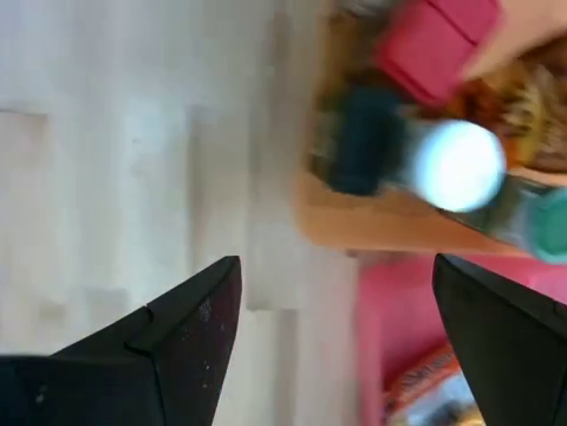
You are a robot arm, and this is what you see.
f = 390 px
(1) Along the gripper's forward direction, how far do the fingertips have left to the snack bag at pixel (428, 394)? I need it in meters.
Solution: 0.14 meters
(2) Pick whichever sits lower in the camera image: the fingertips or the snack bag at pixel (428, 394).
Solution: the snack bag at pixel (428, 394)
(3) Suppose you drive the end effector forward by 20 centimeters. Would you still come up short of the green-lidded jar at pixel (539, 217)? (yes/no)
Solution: no
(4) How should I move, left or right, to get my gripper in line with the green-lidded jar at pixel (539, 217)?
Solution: right
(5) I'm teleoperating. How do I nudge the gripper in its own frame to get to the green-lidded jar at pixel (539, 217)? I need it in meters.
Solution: 0.11 meters right, 0.02 meters down, 0.10 meters forward
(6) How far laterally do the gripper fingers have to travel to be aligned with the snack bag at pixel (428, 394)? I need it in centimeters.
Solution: 8 centimeters right
